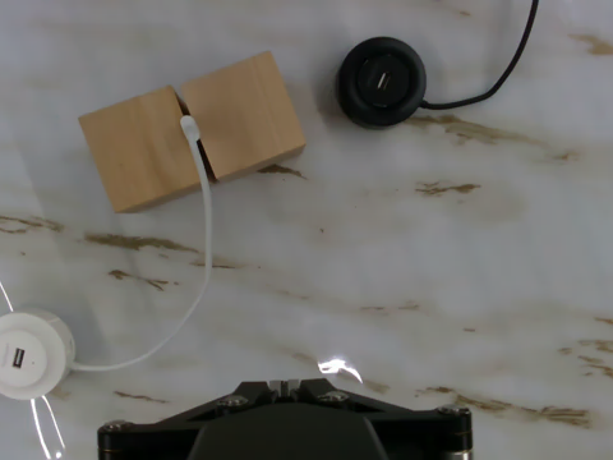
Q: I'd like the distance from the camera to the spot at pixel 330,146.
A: Roughly 0.411 meters from the viewpoint.
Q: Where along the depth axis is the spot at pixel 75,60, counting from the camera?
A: 0.398 meters.
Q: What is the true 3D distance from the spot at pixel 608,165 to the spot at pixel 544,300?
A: 0.108 meters
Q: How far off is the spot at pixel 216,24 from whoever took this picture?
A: Maybe 0.404 meters.
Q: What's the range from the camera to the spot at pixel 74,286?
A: The camera is 0.401 meters from the spot at pixel 74,286.
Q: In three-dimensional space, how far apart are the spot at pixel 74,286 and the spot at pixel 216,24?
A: roughly 0.208 meters
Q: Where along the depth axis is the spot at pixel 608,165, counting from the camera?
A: Roughly 0.424 meters.
